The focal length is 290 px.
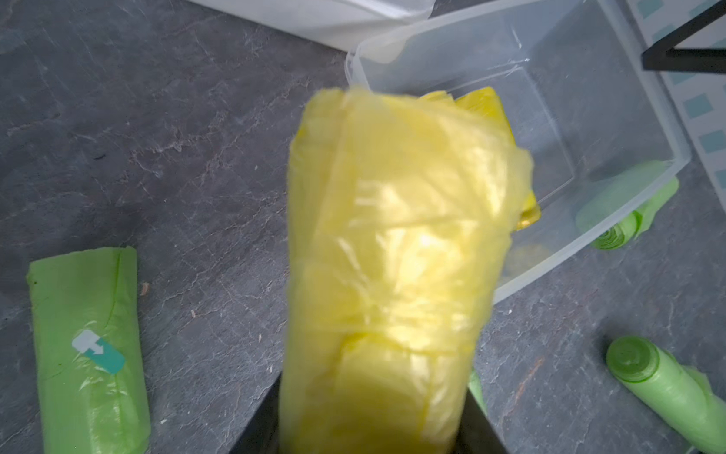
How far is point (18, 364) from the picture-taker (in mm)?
202

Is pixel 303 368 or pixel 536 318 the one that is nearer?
pixel 303 368

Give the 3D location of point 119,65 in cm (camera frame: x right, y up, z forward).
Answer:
(-20.5, 12.7, 23.9)

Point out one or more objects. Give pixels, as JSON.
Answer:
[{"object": "clasped yellow roll", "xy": [395, 250]}]

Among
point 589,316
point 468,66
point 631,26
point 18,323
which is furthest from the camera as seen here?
point 631,26

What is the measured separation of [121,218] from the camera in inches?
8.94

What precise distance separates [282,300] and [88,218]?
15.7cm

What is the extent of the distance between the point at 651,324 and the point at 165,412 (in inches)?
20.13

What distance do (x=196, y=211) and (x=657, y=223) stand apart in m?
0.549

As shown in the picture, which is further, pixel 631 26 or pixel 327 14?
pixel 631 26

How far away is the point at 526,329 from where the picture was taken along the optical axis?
311 millimetres

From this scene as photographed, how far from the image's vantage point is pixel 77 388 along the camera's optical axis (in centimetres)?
17.1

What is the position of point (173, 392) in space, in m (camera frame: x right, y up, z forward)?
(-0.140, -0.114, 0.223)

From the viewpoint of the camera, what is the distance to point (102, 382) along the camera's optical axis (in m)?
0.177

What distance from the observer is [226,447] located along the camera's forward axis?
0.228 metres

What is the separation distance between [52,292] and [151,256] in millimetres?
59

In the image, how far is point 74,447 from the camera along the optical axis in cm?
16.9

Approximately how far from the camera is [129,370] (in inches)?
7.46
